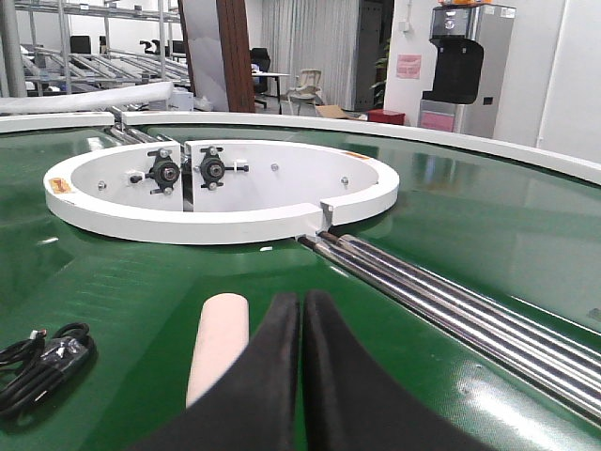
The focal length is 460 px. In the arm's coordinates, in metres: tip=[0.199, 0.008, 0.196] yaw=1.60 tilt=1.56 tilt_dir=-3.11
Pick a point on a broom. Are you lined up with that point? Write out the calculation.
Broom: pixel (218, 343)
Where the gripper would land if it went straight down: below the image
Offset right in the image ≈ -0.051 m
Offset up in the image ≈ 0.176 m
Image right, in the arm's axes = (cos(yaw), sin(yaw)) = (cos(1.60), sin(1.60)) = (-0.029, 1.000)
Image up, in the arm's axes = (-sin(yaw), cos(yaw)) = (-1.000, -0.029)
Move = offset right × image right + offset up × image up = -0.051 × (-0.029, 1.000) + 0.176 × (-1.000, -0.029) = (-0.175, -0.056) m
New position = tip + move = (0.199, 0.008) + (-0.175, -0.056) = (0.024, -0.048) m
Distance to move = √((-0.175)² + (-0.056)²) = 0.184 m
Lined up (within 0.02 m)? 0.184 ≥ 0.02, so no
